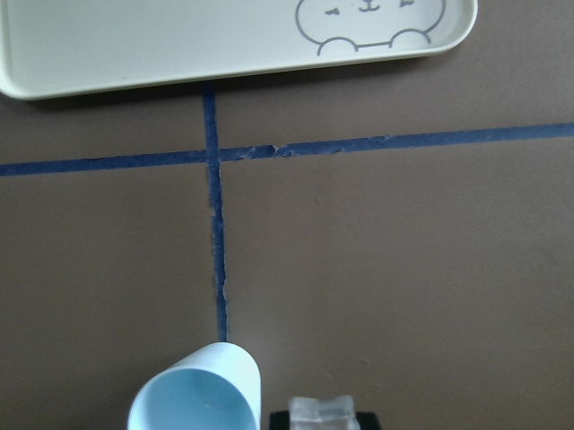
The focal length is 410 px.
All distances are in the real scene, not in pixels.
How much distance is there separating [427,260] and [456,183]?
62 mm

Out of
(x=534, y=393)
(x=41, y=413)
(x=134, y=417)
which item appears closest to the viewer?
(x=134, y=417)

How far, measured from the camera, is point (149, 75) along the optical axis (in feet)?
1.068

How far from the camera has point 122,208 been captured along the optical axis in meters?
0.329

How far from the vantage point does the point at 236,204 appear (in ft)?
1.058

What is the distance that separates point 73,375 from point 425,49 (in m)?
0.370

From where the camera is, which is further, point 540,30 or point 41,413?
point 41,413

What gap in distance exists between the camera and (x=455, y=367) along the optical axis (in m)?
0.310

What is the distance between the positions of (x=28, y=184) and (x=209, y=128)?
15.5cm

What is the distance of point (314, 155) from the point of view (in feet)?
1.045

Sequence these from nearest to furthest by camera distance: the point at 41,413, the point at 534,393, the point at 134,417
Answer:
the point at 134,417 → the point at 534,393 → the point at 41,413

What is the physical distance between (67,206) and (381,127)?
10.04 inches

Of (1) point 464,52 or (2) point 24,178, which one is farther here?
(2) point 24,178

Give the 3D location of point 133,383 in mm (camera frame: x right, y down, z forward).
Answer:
(-122, 134, 327)

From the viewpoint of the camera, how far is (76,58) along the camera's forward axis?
1.083 ft

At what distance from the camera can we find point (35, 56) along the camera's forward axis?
0.333 meters

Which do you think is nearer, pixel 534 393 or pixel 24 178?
pixel 534 393

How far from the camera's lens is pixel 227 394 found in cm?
31.4

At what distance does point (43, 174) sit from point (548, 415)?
1.413 ft

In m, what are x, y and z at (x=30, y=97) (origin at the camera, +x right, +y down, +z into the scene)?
(-0.201, -0.091, 0.323)

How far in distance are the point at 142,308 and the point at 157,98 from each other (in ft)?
0.545

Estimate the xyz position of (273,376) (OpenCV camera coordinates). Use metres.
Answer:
(-0.012, 0.126, 0.319)

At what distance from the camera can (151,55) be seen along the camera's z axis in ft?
1.071
